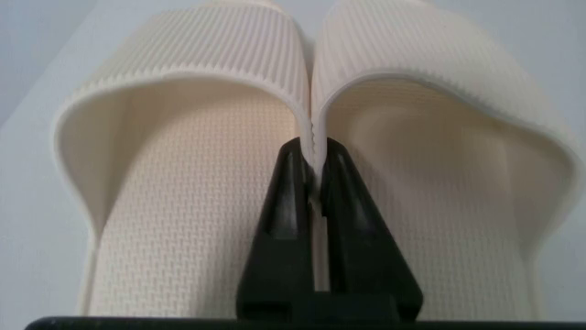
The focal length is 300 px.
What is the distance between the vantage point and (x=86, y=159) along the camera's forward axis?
175 mm

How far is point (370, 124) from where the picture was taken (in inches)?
8.17

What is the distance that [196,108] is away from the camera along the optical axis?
21.3 cm

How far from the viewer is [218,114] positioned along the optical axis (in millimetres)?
213

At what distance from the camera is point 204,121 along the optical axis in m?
0.217

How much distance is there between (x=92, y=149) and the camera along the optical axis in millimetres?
176

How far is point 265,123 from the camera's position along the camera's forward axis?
21.2cm

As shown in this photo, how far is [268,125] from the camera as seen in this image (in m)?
0.212

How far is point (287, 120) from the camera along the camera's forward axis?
208 millimetres
